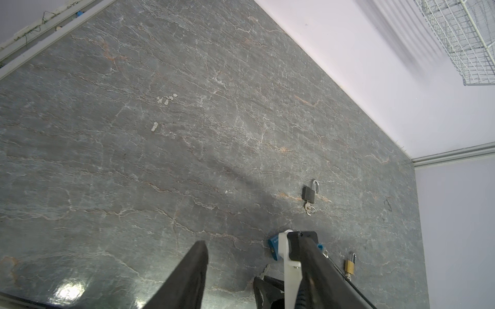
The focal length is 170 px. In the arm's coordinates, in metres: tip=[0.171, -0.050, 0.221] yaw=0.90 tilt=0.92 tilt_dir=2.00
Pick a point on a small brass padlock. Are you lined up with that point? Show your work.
Small brass padlock: pixel (349, 264)
Where the gripper would land, going straight down: (178, 227)
Offset right in the image ≈ 0.393 m
Offset up in the image ≈ -0.092 m
Image right, in the arm's axes = (cos(yaw), sin(yaw)) = (cos(0.90), sin(0.90)) = (0.622, 0.783)
Image up, in the arm's axes = (-sin(yaw), cos(yaw)) = (-0.783, 0.622)
Move = offset right × image right + offset up × image up = 0.393 × (0.622, 0.783) + (-0.092) × (-0.783, 0.622) = (0.316, 0.250) m
Goal = tip + move = (0.171, -0.050) + (0.316, 0.250) = (0.487, 0.200) m
Length of the move = √(0.316² + 0.250²) = 0.403 m
Lined up (within 0.02 m)? 0.403 ≥ 0.02, so no
